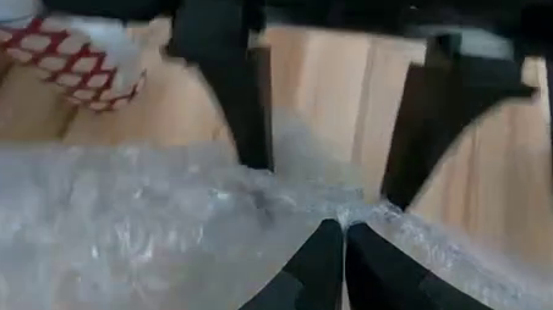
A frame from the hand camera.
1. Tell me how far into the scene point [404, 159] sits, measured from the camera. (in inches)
roughly 6in
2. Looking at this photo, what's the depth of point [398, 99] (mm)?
roughly 298mm
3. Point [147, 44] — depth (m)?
roughly 0.35m
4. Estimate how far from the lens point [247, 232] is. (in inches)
roughly 9in
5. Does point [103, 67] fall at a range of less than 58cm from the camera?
yes
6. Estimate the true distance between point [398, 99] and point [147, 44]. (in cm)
roughly 22cm
